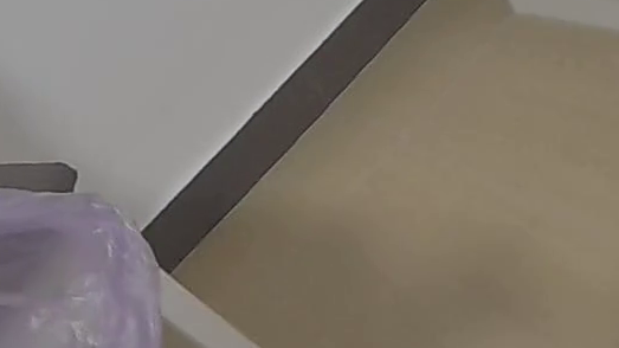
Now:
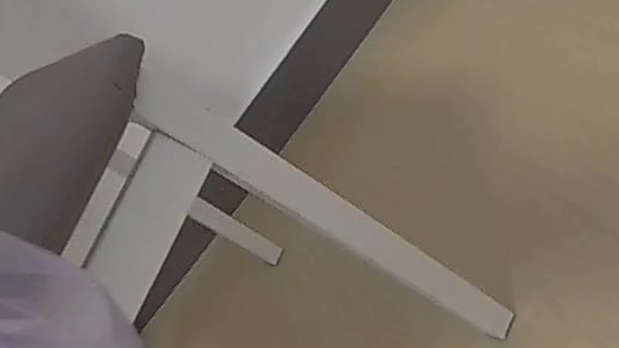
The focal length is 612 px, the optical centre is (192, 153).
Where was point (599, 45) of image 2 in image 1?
[480, 205]
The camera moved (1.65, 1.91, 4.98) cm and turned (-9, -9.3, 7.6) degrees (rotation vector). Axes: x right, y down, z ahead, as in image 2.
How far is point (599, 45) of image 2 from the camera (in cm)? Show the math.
Same point in image 1: (480, 205)
Lens distortion: too large to triangulate
Depth ≈ 56.6 cm
